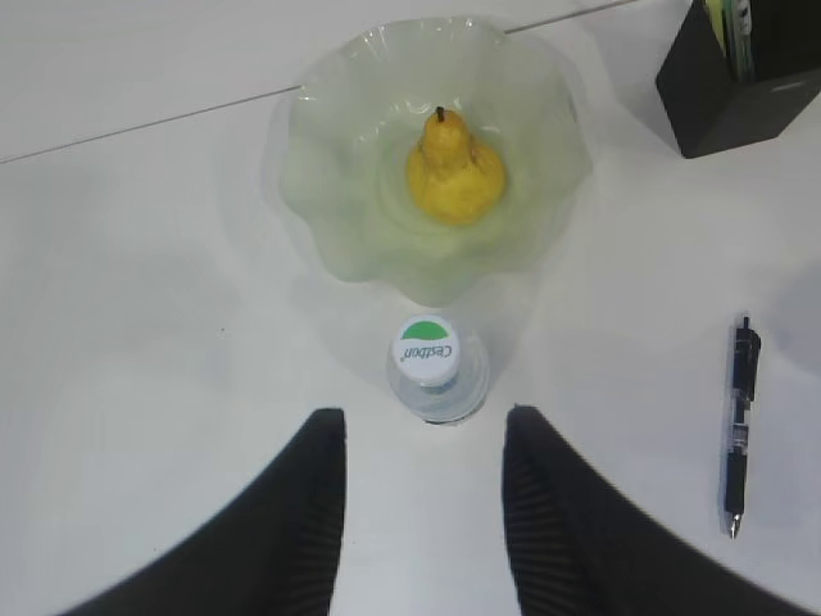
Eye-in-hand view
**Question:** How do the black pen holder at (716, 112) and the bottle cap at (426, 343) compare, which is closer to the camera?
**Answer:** The bottle cap is closer to the camera.

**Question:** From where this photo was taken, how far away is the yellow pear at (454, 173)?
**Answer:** The yellow pear at (454, 173) sits about 0.430 meters away.

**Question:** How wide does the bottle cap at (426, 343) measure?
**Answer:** Around 0.031 meters, I'd say.

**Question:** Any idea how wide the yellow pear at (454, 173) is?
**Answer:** Around 0.071 meters, I'd say.

